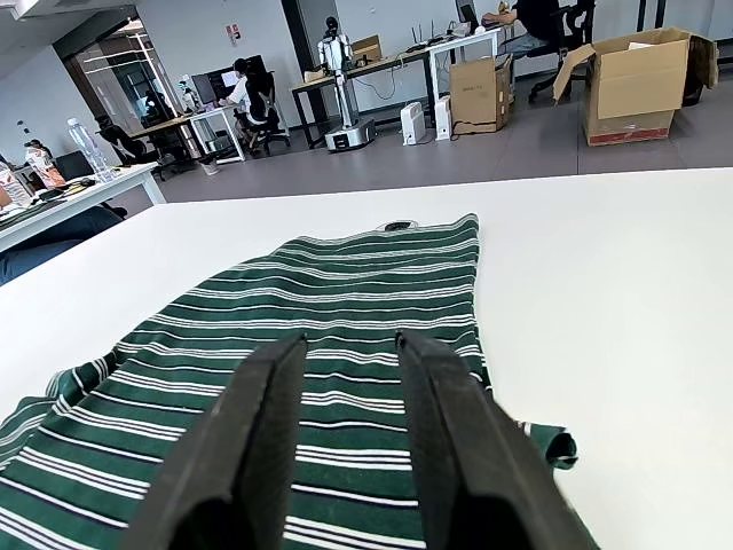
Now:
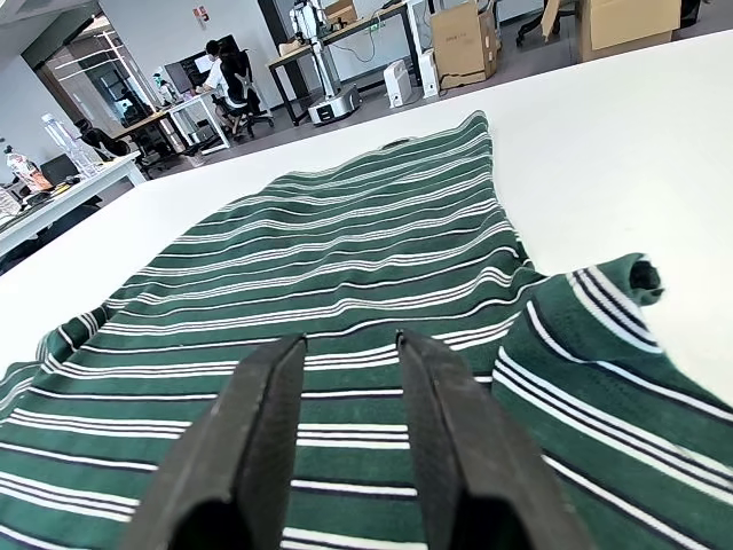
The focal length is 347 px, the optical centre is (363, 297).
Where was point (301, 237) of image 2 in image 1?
[304, 311]
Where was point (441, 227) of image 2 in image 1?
[426, 330]
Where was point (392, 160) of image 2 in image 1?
[392, 245]
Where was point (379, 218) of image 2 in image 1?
[374, 306]
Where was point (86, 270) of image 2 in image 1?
[96, 297]
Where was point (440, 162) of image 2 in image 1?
[432, 259]
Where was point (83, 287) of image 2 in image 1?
[92, 315]
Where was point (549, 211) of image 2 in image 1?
[517, 335]
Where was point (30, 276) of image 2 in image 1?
[39, 290]
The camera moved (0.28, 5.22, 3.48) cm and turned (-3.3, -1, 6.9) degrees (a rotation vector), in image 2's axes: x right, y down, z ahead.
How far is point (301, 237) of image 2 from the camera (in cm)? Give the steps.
Same point in image 1: (304, 311)
Lens distortion: small
With the camera's turn undone = (304, 311) rotated by (3.3, 1, -6.9) degrees = (311, 298)
Parallax in y = 298 - 237 = 61 px
Pixels from centre = 298 - 297 = 1 px
Depth = (focal length · move down - pixels from centre · move ahead) / parallax = (347 · 5.22 - 1 · 3.48) / 61 = (1811.34 - 3.48) / 61 = 1807.86 / 61 = 29.6 cm
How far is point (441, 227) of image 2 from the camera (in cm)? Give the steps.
Same point in image 1: (426, 330)
Lens distortion: small
With the camera's turn undone = (426, 330) rotated by (3.3, 1, -6.9) degrees = (434, 302)
Parallax in y = 302 - 227 = 75 px
Pixels from centre = 302 - 297 = 5 px
Depth = (focal length · move down - pixels from centre · move ahead) / parallax = (347 · 5.22 - 5 · 3.48) / 75 = (1811.34 - 17.4) / 75 = 1793.94 / 75 = 23.9 cm
